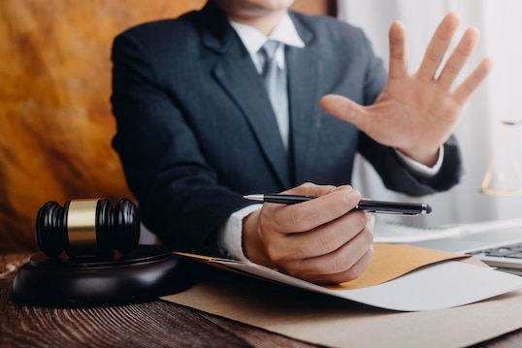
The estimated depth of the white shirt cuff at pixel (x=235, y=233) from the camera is 31 in.
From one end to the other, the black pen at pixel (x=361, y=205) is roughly 5 in.
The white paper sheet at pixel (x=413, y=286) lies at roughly 26 in from the camera.
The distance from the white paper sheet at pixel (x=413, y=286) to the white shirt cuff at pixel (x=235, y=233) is 8 in.
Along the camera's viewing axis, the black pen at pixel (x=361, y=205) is 26 in out.
